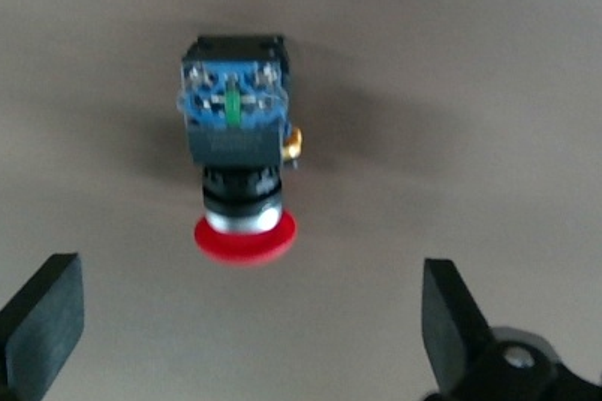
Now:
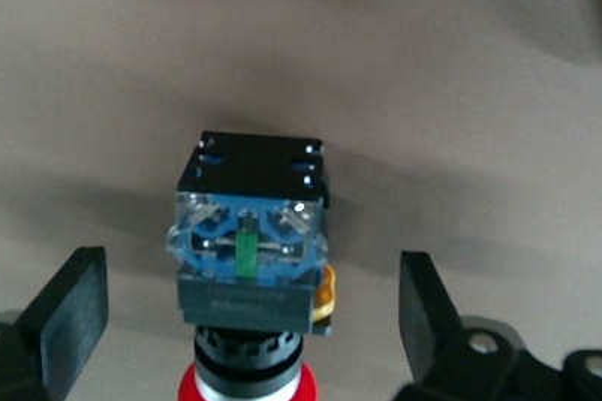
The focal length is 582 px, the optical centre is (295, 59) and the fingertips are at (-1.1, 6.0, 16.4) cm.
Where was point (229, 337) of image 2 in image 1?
[226, 174]
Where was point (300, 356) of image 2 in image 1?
[280, 192]
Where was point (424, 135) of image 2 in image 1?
[356, 27]
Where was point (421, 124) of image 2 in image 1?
[353, 19]
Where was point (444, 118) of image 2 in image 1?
[369, 13]
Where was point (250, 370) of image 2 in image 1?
[243, 196]
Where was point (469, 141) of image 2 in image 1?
[390, 29]
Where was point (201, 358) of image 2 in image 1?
[208, 195]
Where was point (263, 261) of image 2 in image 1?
[245, 112]
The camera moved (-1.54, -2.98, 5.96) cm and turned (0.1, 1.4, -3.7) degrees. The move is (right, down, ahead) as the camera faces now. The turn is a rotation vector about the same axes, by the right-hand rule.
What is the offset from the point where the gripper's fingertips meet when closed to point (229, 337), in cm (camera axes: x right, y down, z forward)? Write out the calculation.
Same point in image 1: (226, 174)
Lens distortion: small
Corrected for the turn = (226, 174) rotated by (-0.1, -1.4, 3.7) degrees = (204, 170)
Disparity in y = 170 - 337 = -167 px
Pixels from centre = 170 - 59 = 111 px
Depth = (focal length * move down - pixels from centre * move ahead) / disparity = (582 * (-2.98) - 111 * 5.96) / (-167) = (-1734.36 - 661.56) / (-167) = -2395.92 / (-167) = 14.3 cm
Right of the camera = (x - centre x) * depth / focal length = (229 - 295) * 14.3 / 582 = -1.6 cm
Down from the camera = (y - centre y) * depth / focal length = (337 - 59) * 14.3 / 582 = 6.8 cm
From the fingertips = (right, down, depth) - fingertips = (-1.6, 6.8, 14.3) - (-1.1, 6.0, 16.4) = (-0.5, 0.8, -2.1) cm
If I closed now, would that point be between the fingertips? yes
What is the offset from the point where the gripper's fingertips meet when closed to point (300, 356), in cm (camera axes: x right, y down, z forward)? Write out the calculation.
Same point in image 1: (280, 192)
Lens distortion: small
Corrected for the turn = (280, 192) rotated by (-0.1, -1.4, 3.7) degrees = (257, 192)
Disparity in y = 192 - 356 = -164 px
Pixels from centre = 192 - 59 = 133 px
Depth = (focal length * move down - pixels from centre * move ahead) / disparity = (582 * (-2.98) - 133 * 5.96) / (-164) = (-1734.36 - 792.68) / (-164) = -2527.04 / (-164) = 15.4 cm
Right of the camera = (x - centre x) * depth / focal length = (300 - 295) * 15.4 / 582 = 0.1 cm
Down from the camera = (y - centre y) * depth / focal length = (356 - 59) * 15.4 / 582 = 7.9 cm
From the fingertips = (right, down, depth) - fingertips = (0.1, 7.9, 15.4) - (-1.1, 6.0, 16.4) = (1.2, 1.9, -1.0) cm
If I closed now, would that point be between the fingertips? no
